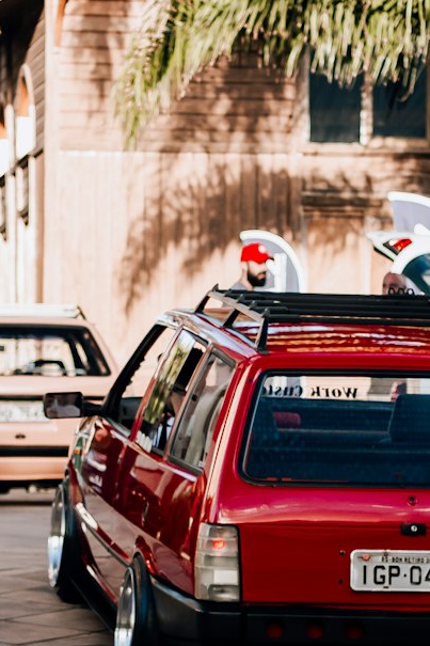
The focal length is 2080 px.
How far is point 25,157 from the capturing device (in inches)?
1056

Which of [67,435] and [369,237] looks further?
[369,237]

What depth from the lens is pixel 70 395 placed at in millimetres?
10315

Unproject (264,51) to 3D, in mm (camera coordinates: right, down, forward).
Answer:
(491, -2708, 21084)

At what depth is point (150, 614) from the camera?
7.87m

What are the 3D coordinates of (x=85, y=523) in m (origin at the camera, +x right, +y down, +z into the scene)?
(-0.61, 0.95, 9.85)

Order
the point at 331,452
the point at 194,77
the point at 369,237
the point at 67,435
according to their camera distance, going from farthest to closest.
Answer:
the point at 194,77, the point at 369,237, the point at 67,435, the point at 331,452

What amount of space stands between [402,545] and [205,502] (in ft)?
2.40

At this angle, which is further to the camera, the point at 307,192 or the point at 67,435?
the point at 307,192

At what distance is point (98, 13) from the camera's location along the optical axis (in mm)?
24134

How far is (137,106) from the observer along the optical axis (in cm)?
2067

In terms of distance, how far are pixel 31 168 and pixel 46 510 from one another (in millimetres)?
10399

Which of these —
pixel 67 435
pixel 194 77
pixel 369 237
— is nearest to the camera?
pixel 67 435

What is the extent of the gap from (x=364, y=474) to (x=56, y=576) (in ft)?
11.4

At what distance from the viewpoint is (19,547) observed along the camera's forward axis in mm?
13121

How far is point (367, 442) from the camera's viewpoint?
7942 millimetres

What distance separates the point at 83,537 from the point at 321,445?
7.85ft

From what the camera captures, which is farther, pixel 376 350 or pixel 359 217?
pixel 359 217

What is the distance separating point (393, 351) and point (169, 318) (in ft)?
6.50

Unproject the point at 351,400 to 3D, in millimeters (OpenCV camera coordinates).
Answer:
(537, 306, 8202)

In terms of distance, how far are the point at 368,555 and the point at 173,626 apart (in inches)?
30.4

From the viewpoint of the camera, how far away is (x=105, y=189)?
2390cm

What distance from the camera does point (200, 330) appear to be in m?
8.75
